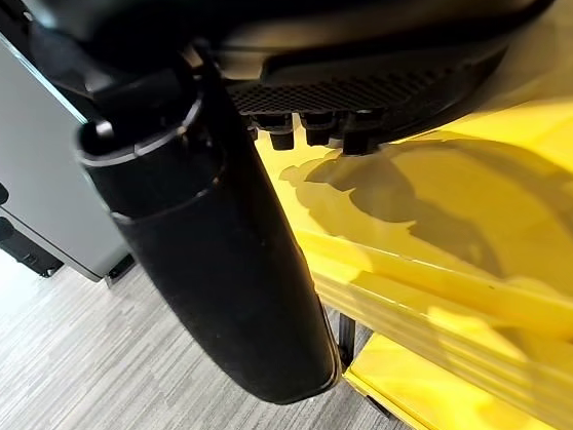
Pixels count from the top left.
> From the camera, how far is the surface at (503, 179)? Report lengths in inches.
4.9 inches
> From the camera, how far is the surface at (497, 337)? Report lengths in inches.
3.9 inches
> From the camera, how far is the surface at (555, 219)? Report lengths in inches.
4.2 inches
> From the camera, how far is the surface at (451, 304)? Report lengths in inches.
4.5 inches
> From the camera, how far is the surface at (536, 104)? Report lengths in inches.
5.2 inches
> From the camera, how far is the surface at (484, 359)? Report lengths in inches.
4.0 inches
